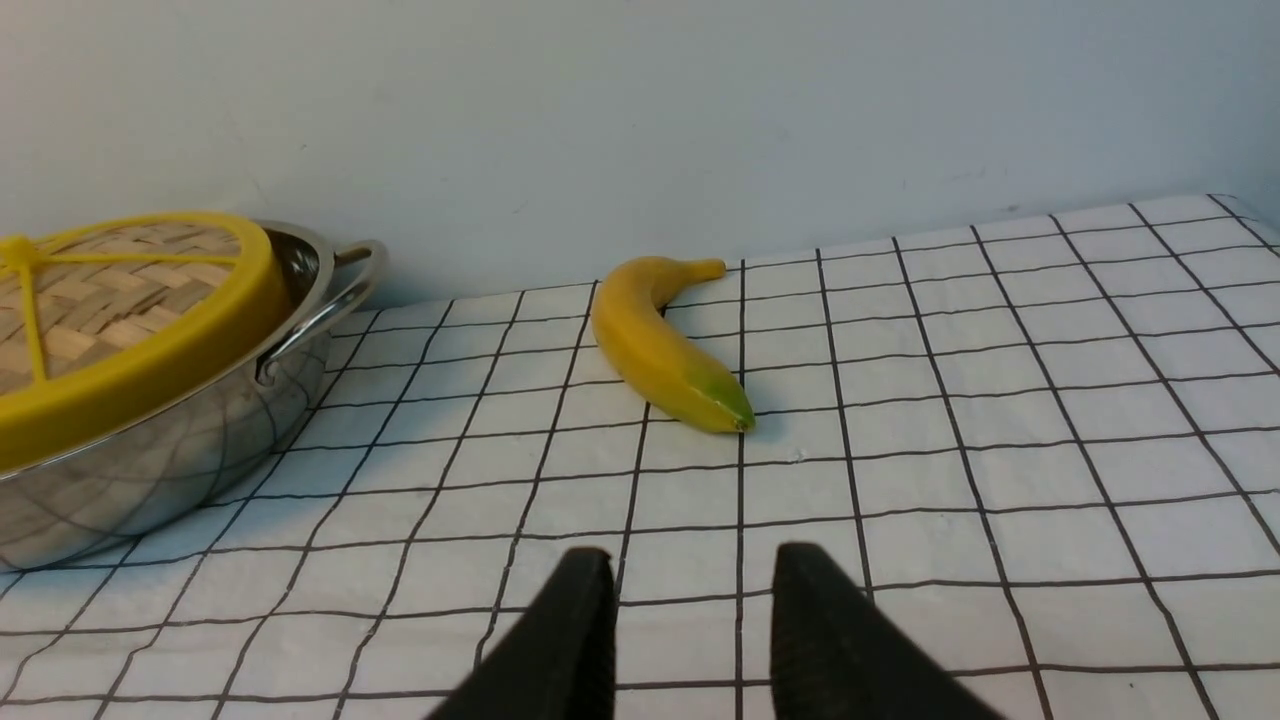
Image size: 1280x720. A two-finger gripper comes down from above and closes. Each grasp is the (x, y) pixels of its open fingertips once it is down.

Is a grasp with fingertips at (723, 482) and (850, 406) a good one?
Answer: No

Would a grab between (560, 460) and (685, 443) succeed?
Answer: No

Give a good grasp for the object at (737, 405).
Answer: [[574, 380], [694, 322]]

